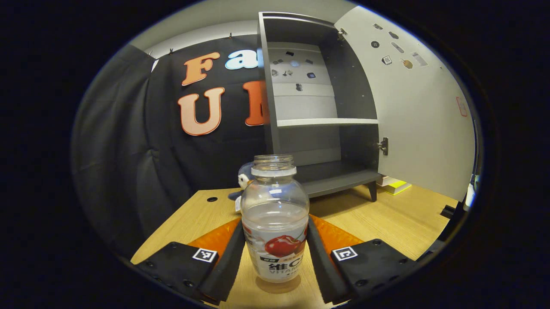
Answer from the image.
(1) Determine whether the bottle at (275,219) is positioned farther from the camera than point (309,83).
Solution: nope
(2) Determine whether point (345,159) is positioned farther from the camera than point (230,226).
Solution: yep
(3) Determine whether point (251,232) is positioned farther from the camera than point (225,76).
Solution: nope
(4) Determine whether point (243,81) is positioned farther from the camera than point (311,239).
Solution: yep
